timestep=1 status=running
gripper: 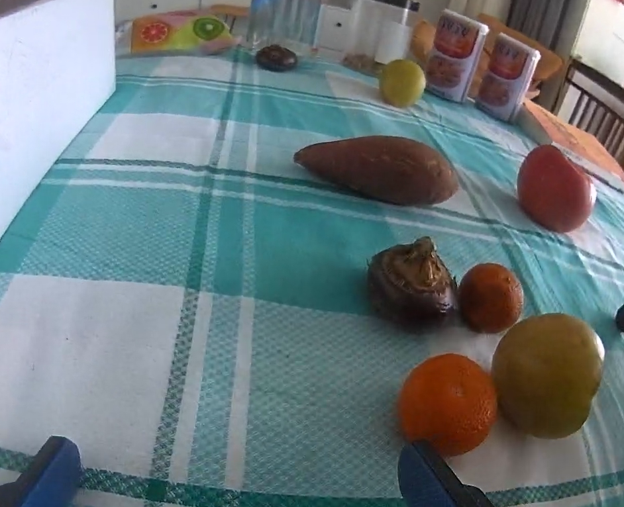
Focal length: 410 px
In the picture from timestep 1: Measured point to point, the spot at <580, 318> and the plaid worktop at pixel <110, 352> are 25.5 centimeters apart.
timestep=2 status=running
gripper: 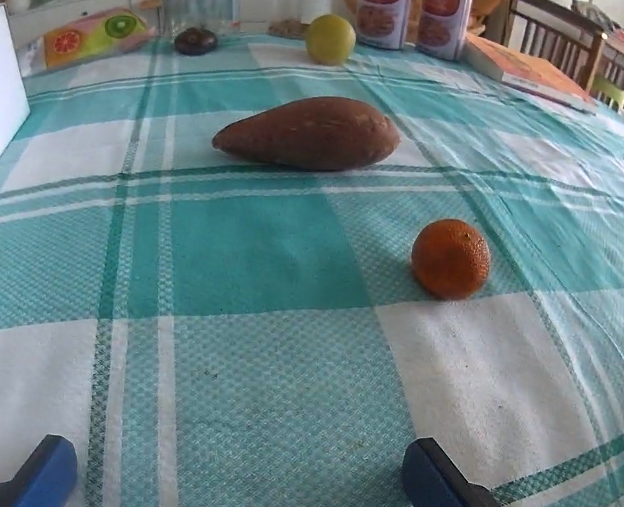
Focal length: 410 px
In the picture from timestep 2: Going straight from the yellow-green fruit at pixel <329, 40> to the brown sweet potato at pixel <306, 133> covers 20.9 centimeters.
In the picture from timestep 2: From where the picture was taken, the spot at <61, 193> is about 18.2 centimeters away.
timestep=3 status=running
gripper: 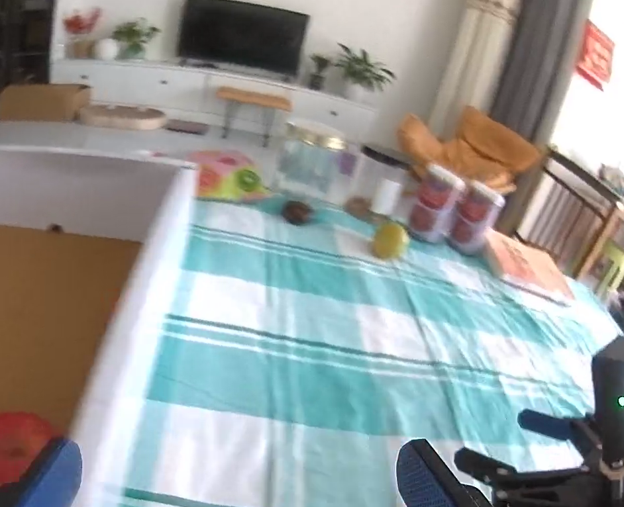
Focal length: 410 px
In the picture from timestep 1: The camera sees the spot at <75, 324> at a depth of 12.9 centimeters.
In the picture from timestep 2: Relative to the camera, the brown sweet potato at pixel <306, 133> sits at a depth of 19.6 centimeters.
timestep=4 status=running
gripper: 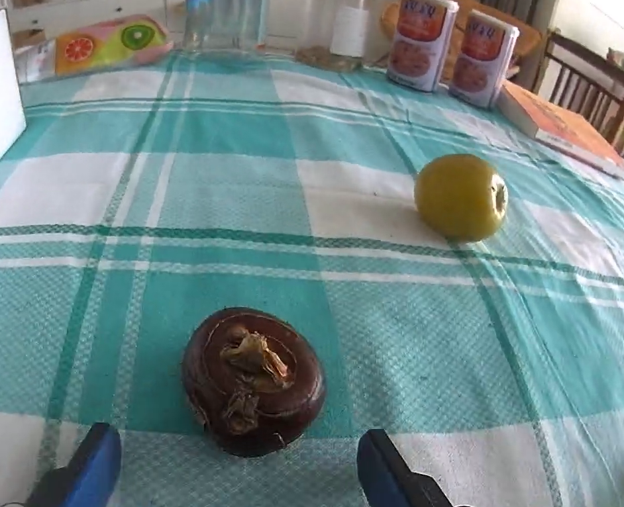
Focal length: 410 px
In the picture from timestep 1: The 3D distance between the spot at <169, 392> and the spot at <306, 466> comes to 5.0 centimeters.
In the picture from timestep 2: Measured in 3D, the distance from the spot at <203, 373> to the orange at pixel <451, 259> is 9.8 centimeters.
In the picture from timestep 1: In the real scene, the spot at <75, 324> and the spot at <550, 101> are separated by 268.1 centimeters, point to point.
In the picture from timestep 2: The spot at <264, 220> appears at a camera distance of 17.9 centimeters.
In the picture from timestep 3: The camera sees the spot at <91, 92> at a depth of 241.2 centimeters.
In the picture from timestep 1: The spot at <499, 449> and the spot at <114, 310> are 15.6 centimeters apart.
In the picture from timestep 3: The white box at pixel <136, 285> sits 21.7 centimeters from the camera.
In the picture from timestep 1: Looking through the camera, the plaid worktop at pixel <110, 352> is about 12.5 centimeters away.
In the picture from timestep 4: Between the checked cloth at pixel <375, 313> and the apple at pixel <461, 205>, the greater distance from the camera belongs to the apple.
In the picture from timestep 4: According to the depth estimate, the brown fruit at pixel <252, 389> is 10.5 centimeters from the camera.
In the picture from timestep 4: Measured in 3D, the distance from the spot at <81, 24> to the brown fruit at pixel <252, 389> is 286.2 centimeters.
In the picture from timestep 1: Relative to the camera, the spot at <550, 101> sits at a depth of 206.9 centimeters.
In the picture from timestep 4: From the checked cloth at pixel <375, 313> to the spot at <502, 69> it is 42.2 centimeters.
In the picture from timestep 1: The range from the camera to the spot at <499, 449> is 13.2 centimeters.
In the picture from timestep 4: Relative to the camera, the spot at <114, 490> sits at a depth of 9.2 centimeters.
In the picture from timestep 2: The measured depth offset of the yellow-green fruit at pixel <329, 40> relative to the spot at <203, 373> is 22.6 centimeters.
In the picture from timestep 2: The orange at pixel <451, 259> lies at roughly 14.8 centimeters from the camera.
